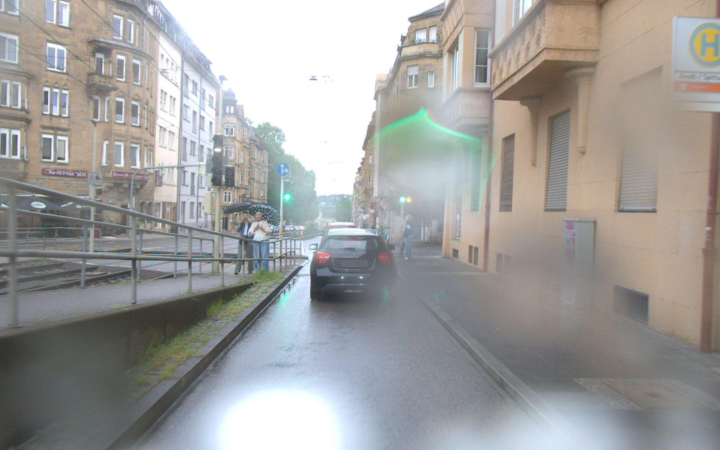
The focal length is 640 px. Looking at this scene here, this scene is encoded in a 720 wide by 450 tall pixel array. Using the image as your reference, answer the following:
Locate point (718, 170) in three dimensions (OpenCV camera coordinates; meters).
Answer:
(4.16, -0.61, 7.38)

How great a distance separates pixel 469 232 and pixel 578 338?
14531 millimetres

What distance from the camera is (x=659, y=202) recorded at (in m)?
9.05

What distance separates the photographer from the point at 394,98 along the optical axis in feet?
203

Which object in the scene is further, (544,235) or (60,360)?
(544,235)

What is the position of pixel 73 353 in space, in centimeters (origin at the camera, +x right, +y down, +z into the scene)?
(-205, 88, 456)

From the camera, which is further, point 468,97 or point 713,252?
point 468,97

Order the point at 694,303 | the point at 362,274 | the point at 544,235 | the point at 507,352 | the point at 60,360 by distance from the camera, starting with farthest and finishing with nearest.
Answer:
1. the point at 544,235
2. the point at 362,274
3. the point at 694,303
4. the point at 507,352
5. the point at 60,360

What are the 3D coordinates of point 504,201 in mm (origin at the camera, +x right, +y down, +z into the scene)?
(4065, -628, 17958)

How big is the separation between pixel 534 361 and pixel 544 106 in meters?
8.98

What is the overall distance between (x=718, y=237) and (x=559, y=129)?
260 inches

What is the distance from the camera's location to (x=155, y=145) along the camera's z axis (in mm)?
61708

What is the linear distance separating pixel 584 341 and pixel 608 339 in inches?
12.7

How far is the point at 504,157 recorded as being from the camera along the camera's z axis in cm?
1812

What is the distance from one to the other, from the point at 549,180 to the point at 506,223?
3.61 metres

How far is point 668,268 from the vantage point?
8645 millimetres

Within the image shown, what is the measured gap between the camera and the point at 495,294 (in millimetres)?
13216

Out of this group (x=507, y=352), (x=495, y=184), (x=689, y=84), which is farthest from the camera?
(x=495, y=184)

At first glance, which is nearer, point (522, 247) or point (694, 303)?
point (694, 303)

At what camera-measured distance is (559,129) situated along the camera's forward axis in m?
13.7

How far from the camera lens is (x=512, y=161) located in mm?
17323

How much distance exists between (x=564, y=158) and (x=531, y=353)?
6951mm

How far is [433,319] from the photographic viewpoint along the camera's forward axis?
412 inches
